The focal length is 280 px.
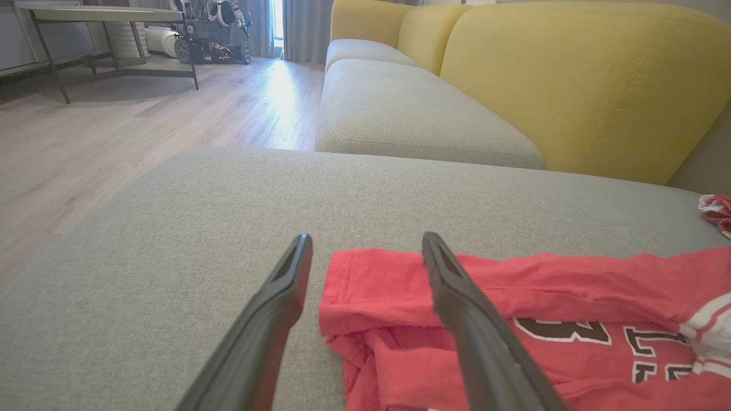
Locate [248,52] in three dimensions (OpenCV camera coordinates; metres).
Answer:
(-1.254, -1.773, 2.950)

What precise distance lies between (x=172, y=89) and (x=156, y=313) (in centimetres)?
226.3

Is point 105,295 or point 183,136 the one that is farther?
point 183,136

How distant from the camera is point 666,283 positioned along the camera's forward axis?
0.207m

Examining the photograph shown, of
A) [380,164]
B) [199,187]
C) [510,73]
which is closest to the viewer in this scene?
[199,187]

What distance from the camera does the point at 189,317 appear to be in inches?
7.64

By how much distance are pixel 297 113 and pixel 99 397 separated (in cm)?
184.0

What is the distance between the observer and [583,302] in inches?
7.73

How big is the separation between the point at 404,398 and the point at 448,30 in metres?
1.793

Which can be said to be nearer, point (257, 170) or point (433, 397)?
point (433, 397)

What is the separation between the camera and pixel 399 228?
0.948 ft

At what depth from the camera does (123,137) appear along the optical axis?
1221mm

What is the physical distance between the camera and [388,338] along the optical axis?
17.4 centimetres

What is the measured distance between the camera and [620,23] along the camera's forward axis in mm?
566

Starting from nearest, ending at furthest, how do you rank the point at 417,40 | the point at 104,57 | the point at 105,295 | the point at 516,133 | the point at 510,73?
the point at 105,295 → the point at 516,133 → the point at 510,73 → the point at 417,40 → the point at 104,57

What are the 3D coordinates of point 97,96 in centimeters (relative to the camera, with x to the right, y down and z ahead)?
(-163.4, -74.0, 161.7)

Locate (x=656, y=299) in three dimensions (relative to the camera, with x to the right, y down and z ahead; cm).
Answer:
(22.2, 6.3, 20.1)

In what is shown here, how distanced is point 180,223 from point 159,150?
3.836 feet

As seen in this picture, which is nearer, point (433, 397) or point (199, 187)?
point (433, 397)

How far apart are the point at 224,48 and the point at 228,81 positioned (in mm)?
859

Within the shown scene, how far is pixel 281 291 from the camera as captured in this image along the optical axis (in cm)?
7.7

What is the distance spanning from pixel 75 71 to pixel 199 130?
1672 millimetres

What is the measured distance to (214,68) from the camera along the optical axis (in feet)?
8.253
